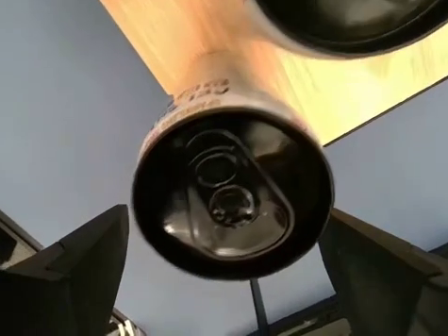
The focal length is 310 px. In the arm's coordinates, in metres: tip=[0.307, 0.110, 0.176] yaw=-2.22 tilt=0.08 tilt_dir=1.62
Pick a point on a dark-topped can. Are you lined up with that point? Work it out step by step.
Dark-topped can: at (233, 193)
Where the gripper would land: (228, 220)
Gap right in the picture ~ 0.000 m
Gap up in the picture ~ 0.019 m
Picture right, in the arm's axes = (cos(yaw), sin(yaw)) = (cos(-2.22), sin(-2.22)) = (-0.605, -0.797)
Picture up, in the arm's axes = (-sin(yaw), cos(yaw)) = (0.797, -0.605)
Move = gap right * picture right + gap up * picture up = 0.000 * (-0.605, -0.797) + 0.019 * (0.797, -0.605) = (0.015, -0.011) m
Goal = tip + move = (0.307, 0.110) + (0.015, -0.011) = (0.322, 0.099) m
Length of the move = sqrt(0.015**2 + (-0.011)**2) = 0.019 m
Lined up (within 0.02 m)? 0.019 < 0.02, so yes
